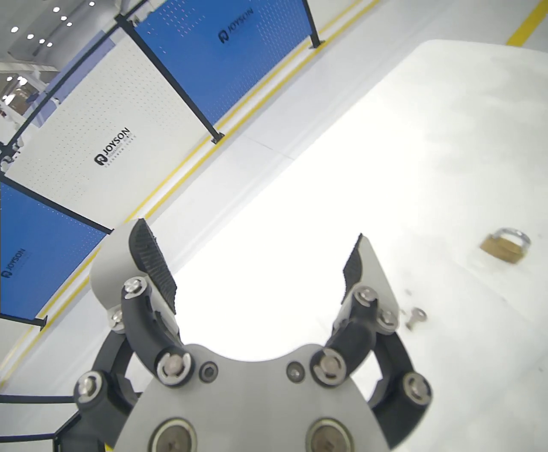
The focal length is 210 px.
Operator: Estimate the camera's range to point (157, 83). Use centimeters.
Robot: Somewhere near 162.6cm.
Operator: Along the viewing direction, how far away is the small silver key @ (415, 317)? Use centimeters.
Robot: 26.6cm, roughly.
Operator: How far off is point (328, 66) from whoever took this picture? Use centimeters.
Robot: That's 178.3cm.
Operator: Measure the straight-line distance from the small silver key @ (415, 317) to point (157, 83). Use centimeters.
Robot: Somewhere around 216.5cm.
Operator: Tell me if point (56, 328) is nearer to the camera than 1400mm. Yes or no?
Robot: no
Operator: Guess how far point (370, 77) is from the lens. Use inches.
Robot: That's 57.1in.
